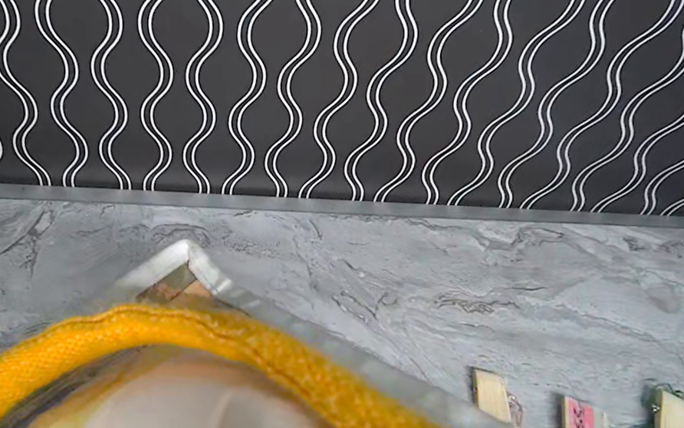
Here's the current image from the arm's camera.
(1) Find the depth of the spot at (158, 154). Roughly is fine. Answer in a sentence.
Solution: Measured from the camera, the spot at (158, 154) is 0.48 m away.
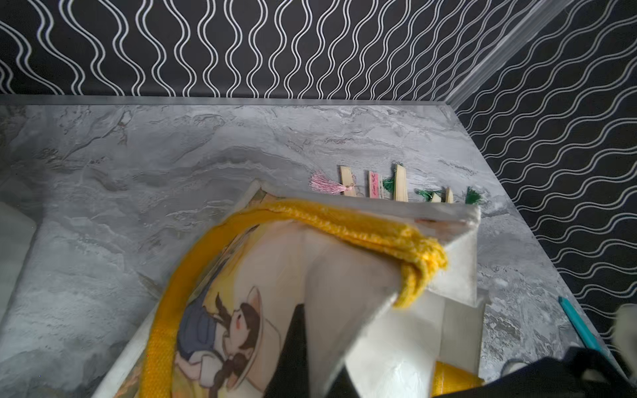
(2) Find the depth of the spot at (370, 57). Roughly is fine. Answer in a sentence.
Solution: Measured from the camera, the spot at (370, 57) is 0.51 m away.
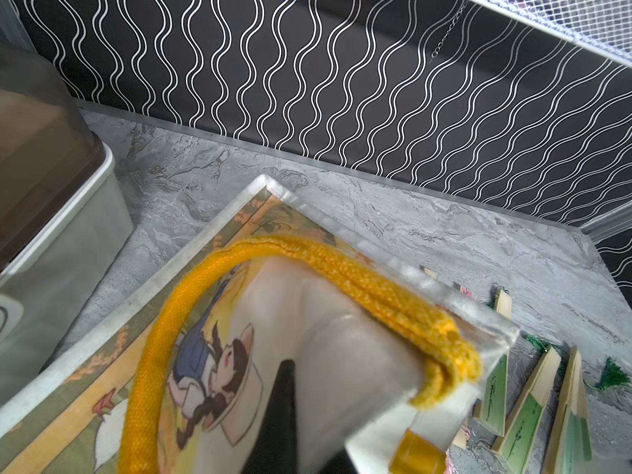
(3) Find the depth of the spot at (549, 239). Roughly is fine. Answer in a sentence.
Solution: Measured from the camera, the spot at (549, 239) is 0.61 m away.
